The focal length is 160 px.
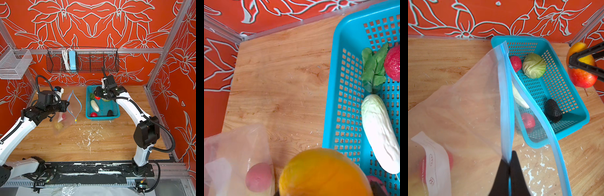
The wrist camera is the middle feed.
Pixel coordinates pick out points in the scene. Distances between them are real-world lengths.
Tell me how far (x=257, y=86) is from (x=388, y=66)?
448 mm

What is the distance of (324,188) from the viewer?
67 millimetres

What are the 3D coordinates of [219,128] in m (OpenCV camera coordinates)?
(-0.332, 0.118, 0.730)

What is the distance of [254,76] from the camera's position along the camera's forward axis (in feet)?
2.020

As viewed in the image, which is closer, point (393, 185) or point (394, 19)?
point (394, 19)

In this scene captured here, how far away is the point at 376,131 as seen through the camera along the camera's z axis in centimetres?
25.1

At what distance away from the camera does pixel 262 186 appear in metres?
0.402

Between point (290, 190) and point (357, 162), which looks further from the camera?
point (357, 162)

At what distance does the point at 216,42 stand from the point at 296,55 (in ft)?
1.322

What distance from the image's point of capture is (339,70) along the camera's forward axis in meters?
0.270

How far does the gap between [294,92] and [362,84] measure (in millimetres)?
214

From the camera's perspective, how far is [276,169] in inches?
17.92

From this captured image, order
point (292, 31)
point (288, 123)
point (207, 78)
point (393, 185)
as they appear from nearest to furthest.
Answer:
point (393, 185) → point (288, 123) → point (292, 31) → point (207, 78)

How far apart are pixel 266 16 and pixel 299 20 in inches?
4.59

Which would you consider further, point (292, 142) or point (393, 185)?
point (292, 142)

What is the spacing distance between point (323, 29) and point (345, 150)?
318 mm

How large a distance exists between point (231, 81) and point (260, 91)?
0.204 meters

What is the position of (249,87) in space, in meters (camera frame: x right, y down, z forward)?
(-0.181, -0.037, 0.620)

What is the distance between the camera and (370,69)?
11.52 inches

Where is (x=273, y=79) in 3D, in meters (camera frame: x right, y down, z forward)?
(-0.088, -0.056, 0.542)

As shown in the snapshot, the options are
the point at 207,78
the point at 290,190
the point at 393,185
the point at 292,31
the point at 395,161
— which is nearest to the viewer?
the point at 290,190

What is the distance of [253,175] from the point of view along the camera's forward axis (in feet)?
1.294

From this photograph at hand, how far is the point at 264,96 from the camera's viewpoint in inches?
21.82
